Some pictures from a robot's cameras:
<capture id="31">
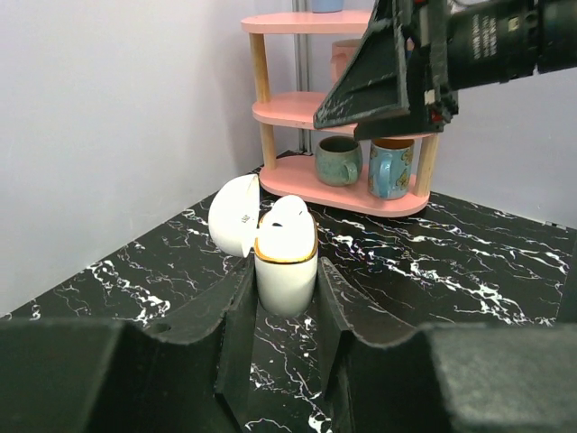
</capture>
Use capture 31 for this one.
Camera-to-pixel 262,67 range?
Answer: around 72.9 cm
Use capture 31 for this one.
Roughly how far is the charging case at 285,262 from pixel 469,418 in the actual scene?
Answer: around 8.9 cm
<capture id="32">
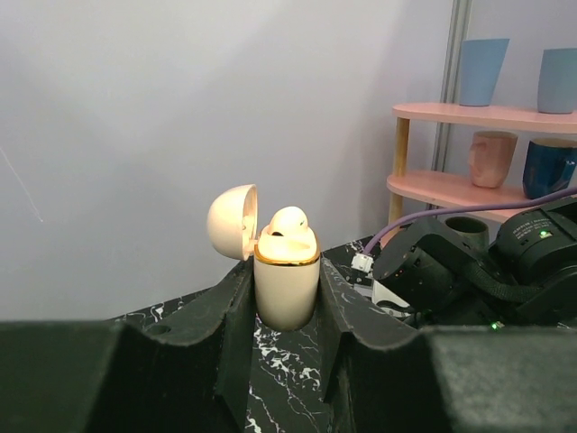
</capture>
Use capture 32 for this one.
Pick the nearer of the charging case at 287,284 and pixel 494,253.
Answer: the charging case at 287,284
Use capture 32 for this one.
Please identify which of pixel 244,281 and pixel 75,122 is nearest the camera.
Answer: pixel 244,281
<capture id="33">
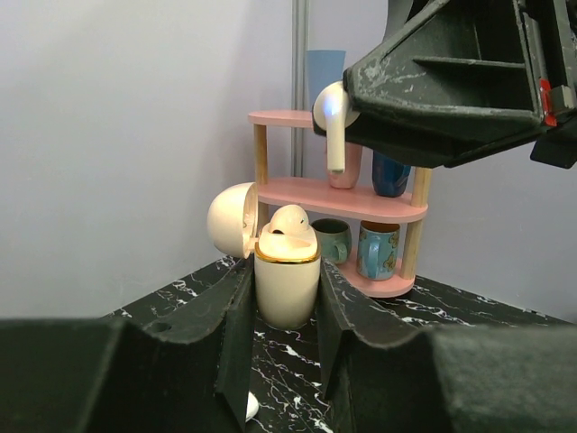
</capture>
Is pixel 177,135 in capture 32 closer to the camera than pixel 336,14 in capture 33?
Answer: yes
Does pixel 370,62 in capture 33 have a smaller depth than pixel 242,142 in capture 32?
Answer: yes
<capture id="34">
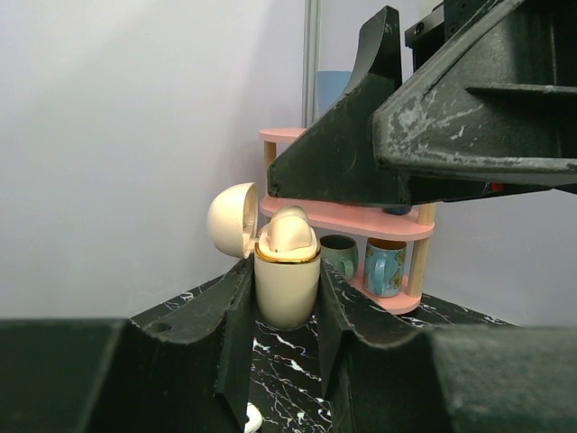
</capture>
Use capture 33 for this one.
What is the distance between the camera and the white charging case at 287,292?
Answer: around 11.1 cm
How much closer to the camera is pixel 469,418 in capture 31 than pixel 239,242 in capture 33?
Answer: 8.1 cm
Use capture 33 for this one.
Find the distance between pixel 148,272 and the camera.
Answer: around 74.7 cm
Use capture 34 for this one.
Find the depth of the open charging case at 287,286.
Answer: around 11.1 cm
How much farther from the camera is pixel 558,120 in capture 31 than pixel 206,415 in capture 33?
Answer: 58.6 cm
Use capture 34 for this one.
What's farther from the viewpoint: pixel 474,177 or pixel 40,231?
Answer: pixel 40,231
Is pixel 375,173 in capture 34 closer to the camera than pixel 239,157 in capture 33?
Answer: yes
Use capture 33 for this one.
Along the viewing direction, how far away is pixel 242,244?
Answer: around 11.1 cm
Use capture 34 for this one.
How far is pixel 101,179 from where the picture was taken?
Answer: around 61.3 cm
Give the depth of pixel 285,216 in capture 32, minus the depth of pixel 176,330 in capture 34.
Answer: 4.8 cm
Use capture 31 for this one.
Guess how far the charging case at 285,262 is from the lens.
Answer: around 11.7 cm
